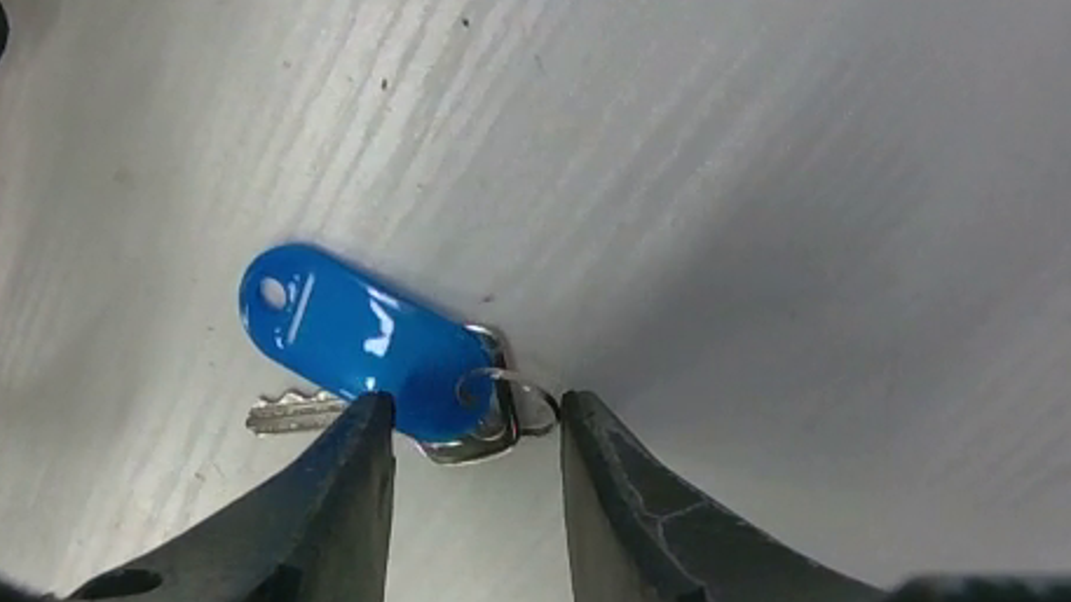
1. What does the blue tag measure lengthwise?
0.048 m
